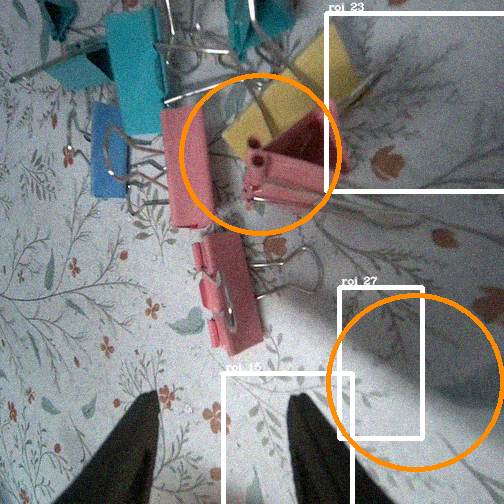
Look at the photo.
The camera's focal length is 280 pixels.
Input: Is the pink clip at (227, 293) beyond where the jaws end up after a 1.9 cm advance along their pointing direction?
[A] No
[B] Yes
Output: [B]
